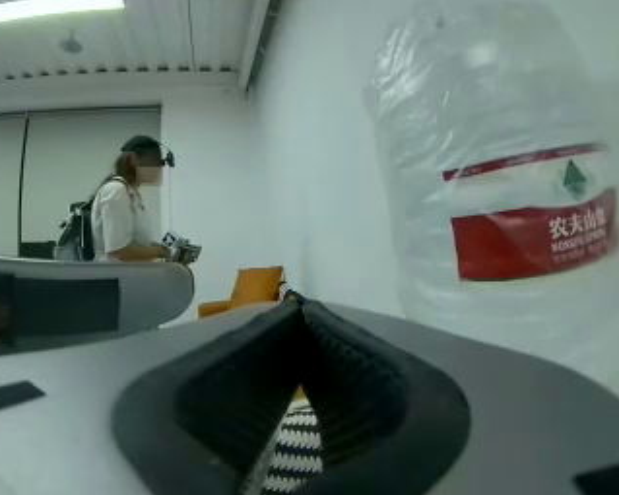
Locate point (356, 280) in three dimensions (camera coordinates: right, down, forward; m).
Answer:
(0.177, 0.129, 1.150)

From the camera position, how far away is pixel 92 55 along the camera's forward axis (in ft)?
6.561

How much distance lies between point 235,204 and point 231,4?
1.771 m

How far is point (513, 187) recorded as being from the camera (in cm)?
20.7

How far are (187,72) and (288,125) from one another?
178.2 centimetres

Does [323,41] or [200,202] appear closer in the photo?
[323,41]

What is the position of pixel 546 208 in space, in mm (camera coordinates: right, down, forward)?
(189, -20, 199)

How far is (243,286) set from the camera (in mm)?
2195

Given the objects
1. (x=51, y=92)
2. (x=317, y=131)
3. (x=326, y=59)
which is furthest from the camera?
(x=51, y=92)

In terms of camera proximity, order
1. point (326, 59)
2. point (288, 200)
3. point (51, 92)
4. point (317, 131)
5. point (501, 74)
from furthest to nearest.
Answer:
point (51, 92)
point (288, 200)
point (317, 131)
point (326, 59)
point (501, 74)

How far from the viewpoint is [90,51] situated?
1.926m

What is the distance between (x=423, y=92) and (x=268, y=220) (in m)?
2.534

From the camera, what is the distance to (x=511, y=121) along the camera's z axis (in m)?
0.202

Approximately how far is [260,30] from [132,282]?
2400mm

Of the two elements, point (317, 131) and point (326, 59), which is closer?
point (326, 59)

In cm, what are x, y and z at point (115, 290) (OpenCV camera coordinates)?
(-7.2, 1.9, 10.2)

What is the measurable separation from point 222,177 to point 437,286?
2.704 meters

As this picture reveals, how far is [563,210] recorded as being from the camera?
0.195m

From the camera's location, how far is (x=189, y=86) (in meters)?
2.626

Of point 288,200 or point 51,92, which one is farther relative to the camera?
point 51,92

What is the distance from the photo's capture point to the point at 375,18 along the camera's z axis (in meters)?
0.703

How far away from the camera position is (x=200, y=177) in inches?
105.27

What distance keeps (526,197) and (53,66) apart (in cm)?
374.9
